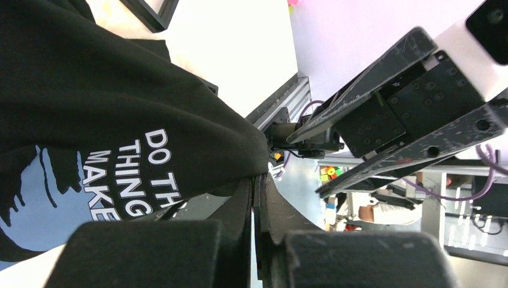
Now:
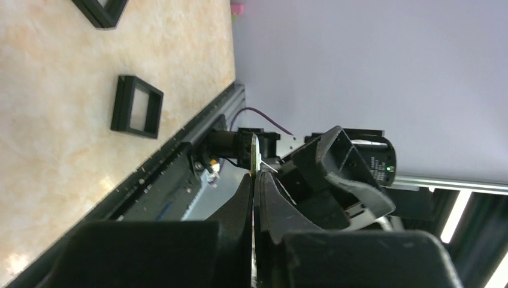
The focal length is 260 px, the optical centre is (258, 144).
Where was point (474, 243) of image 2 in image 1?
out of view
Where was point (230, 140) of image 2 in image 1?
[291, 131]
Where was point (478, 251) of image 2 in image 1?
out of view
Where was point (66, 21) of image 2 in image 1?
[126, 30]
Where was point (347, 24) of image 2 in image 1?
out of view
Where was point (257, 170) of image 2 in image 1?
moved
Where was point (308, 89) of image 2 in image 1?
hidden
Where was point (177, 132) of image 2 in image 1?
hidden
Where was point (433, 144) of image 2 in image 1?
out of view
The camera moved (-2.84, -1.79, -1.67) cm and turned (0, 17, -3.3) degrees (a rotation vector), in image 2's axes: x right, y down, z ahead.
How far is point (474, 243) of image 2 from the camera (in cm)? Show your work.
Same point in image 1: out of view, so can't triangulate
Estimated depth ≈ 288.6 cm
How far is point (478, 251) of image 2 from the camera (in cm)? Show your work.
Same point in image 1: out of view, so can't triangulate
Estimated depth ≈ 281.4 cm
